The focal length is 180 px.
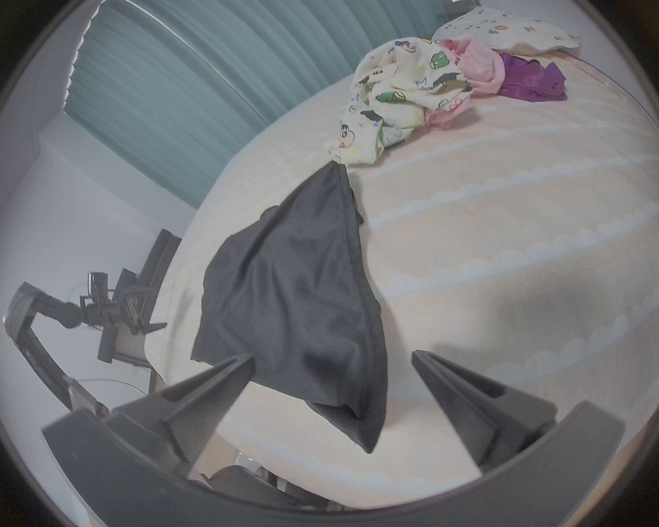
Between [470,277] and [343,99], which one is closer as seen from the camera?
[470,277]

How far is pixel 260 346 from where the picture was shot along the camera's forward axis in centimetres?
16.5

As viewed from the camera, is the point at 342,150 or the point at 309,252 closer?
the point at 309,252

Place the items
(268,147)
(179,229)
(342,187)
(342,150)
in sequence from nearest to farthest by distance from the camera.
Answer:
(342,187)
(342,150)
(268,147)
(179,229)

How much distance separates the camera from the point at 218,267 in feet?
0.929

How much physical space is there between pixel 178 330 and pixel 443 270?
0.554m

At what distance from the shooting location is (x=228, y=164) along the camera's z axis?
113.4cm

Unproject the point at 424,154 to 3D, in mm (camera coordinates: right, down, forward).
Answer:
(116, -134, 188)

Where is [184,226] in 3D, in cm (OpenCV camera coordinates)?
(-187.5, -48.3, 194.3)

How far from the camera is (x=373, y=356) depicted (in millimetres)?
113

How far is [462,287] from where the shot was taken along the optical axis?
113 millimetres

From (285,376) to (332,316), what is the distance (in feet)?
0.221

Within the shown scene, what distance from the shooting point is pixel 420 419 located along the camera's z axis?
89 millimetres

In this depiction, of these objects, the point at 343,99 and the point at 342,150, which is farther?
the point at 343,99

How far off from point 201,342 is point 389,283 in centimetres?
28.2

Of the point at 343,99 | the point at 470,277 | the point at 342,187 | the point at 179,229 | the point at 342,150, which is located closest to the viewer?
the point at 470,277

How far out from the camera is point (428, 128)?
0.647 feet

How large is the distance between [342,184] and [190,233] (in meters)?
0.891

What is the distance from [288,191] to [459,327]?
0.323 meters

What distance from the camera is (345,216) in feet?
0.583

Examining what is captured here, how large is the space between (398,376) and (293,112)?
3.894 feet

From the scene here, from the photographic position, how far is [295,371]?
0.439 ft

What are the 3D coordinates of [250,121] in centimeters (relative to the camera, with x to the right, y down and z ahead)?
(-66.8, -120.1, 122.6)
